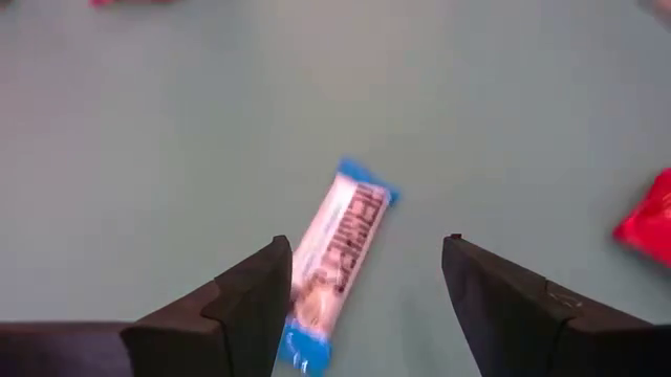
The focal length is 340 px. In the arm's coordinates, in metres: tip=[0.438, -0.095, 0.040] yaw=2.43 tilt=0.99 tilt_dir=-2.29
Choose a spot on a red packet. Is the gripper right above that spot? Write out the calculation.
Red packet: at (644, 229)
Spot straight below the gripper: (362, 291)
Error right in the picture ≈ 0.124 m
Error up in the picture ≈ 0.025 m
Picture right, in the arm's axes = (cos(yaw), sin(yaw)) = (cos(2.43), sin(2.43)) = (-0.757, 0.653)
Picture up, in the arm's axes = (-sin(yaw), cos(yaw)) = (-0.653, -0.757)
Move = error right · picture right + error up · picture up = 0.124 · (-0.757, 0.653) + 0.025 · (-0.653, -0.757) = (-0.110, 0.062) m
Target = tip + move = (0.438, -0.095) + (-0.110, 0.062) = (0.328, -0.033) m
Distance to move = √((-0.110)² + 0.062²) = 0.126 m
Lined up (within 0.02 m)? 0.126 ≥ 0.02, so no
